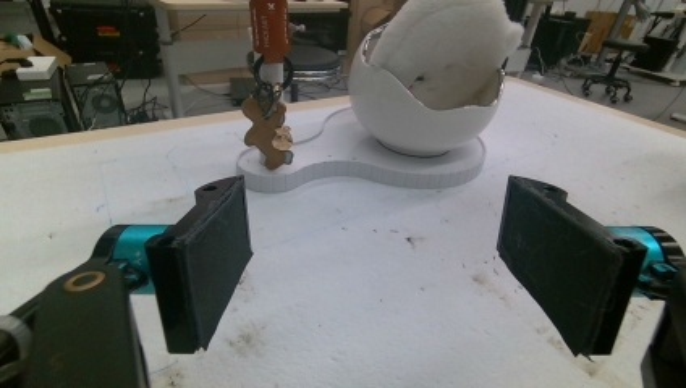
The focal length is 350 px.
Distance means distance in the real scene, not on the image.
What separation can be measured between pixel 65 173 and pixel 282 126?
177 millimetres

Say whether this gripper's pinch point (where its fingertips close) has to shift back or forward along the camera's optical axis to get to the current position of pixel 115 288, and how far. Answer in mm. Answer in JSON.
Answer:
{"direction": "back", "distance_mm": 54}

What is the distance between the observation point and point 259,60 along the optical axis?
244 millimetres

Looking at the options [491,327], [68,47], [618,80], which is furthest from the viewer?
[618,80]

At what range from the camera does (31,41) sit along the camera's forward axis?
1.90 metres

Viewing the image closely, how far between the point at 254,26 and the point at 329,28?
277.1cm

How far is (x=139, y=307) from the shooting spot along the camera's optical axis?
0.18m

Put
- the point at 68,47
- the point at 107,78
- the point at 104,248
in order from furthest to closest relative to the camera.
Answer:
1. the point at 68,47
2. the point at 107,78
3. the point at 104,248

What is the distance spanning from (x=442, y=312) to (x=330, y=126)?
0.755ft

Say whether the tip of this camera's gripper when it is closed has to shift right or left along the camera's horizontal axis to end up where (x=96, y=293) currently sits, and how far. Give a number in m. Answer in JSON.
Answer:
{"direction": "left", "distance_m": 0.051}

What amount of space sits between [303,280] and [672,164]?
0.45m

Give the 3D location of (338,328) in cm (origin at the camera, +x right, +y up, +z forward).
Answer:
(-0.1, -7.0, 18.1)

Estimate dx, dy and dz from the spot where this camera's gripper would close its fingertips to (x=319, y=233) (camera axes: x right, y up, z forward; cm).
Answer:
(-2.6, -2.2, 13.0)

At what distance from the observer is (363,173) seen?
306 millimetres

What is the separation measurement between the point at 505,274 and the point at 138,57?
2.57 m

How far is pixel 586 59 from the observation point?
3.48m

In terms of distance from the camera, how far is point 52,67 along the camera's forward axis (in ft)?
4.23

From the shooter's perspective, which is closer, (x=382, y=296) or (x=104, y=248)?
(x=104, y=248)

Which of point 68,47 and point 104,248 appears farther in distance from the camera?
point 68,47

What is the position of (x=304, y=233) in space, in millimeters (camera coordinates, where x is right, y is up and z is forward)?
(-25, -28, 241)

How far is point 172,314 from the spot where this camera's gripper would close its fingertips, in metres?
0.06

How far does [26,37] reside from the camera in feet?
6.24

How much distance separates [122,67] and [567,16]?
3915mm

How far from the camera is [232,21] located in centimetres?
168.3

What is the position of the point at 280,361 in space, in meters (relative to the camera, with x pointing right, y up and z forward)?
(-0.028, -0.079, 0.163)

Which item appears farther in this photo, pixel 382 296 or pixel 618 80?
pixel 618 80

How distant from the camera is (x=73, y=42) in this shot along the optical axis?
206.8cm
